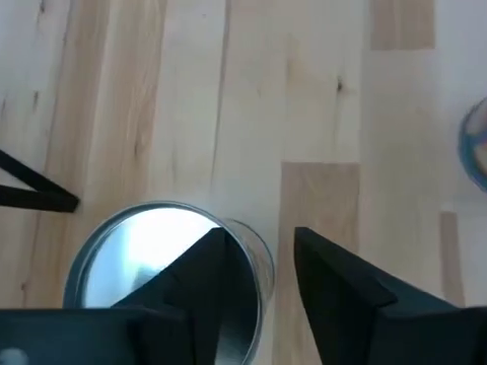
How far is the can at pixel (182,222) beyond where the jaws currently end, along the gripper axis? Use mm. 9
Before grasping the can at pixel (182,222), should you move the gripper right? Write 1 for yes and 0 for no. 0
